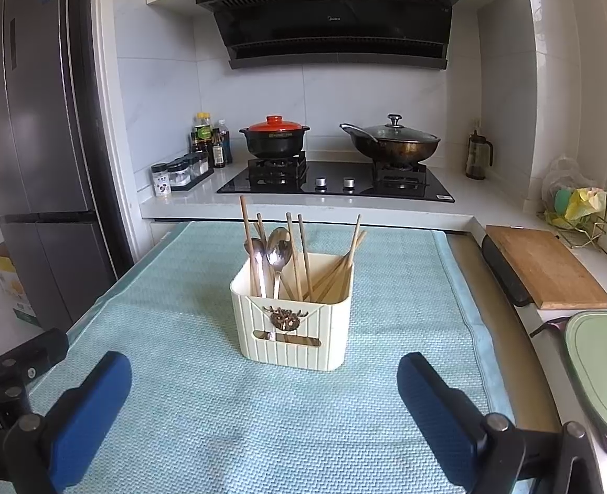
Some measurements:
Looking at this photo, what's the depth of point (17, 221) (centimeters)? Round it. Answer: 107cm
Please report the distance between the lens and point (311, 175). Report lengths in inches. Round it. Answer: 46in
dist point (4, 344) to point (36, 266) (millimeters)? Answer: 897mm
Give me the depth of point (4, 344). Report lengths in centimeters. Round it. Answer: 137cm
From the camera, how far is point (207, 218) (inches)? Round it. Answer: 37in
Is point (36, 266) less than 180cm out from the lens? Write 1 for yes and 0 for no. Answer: 1
